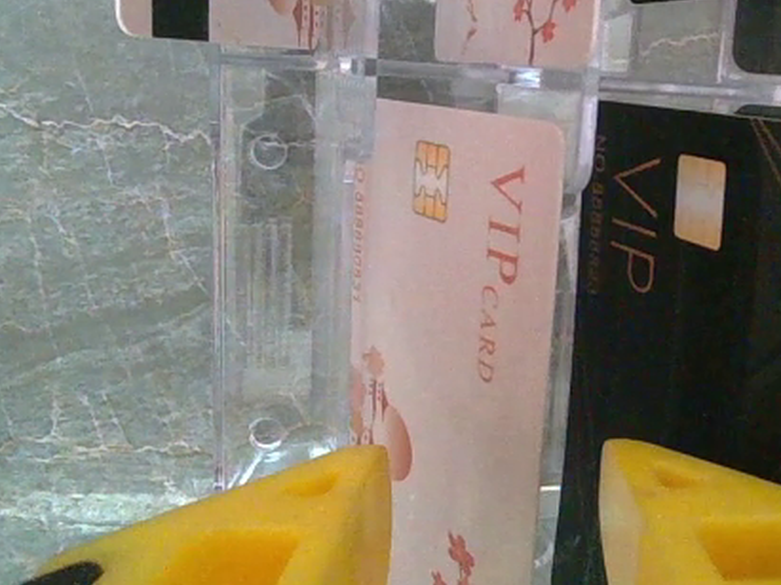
**Should a gripper that must stay clear of the black card seen at <742, 240> avoid moving left from the pink card seen at <458, 192>, as seen by the camera?**
No

**Which way should the camera turn, left or right, for the black card seen at <742, 240> to still be visible after whatever is at the centre of the current view has left the frame?**
Right

